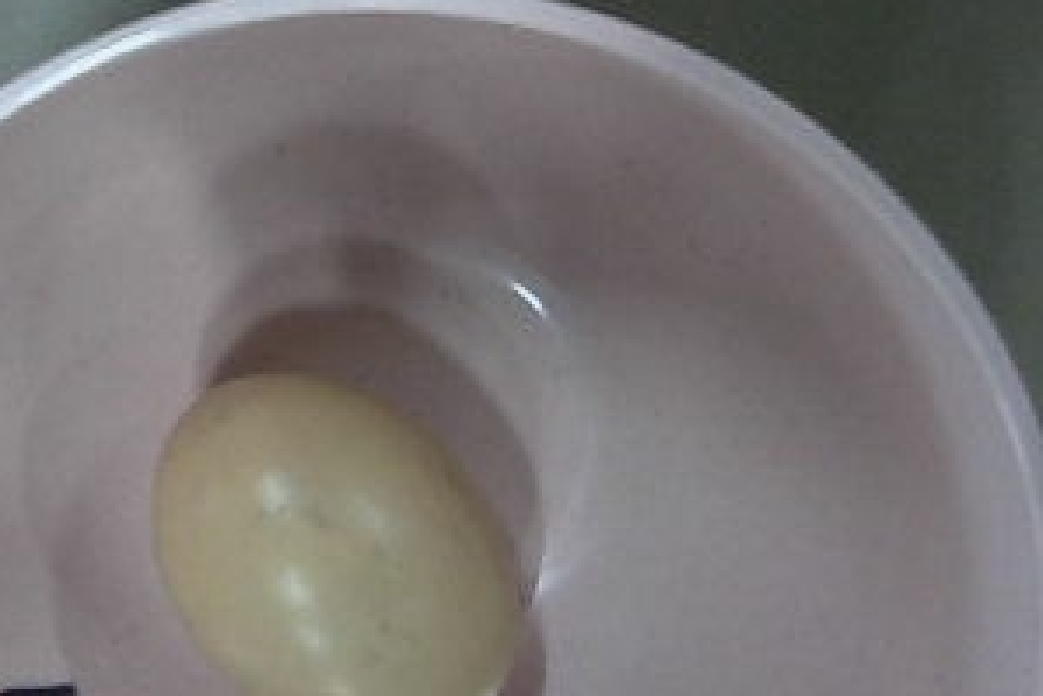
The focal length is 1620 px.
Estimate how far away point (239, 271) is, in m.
0.236
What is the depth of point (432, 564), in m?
0.215
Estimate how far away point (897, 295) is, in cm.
18.0
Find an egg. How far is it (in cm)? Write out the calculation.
Position in the image: (334, 557)
Endpoints: (224, 674), (447, 451)
Apparent size = sqrt((447 - 224)^2 + (674 - 451)^2) = 315 px
True size ≈ 4.3 cm
Distance = focal length * true size / apparent size = 1620 * 4.3 / 315 = 22.1 cm
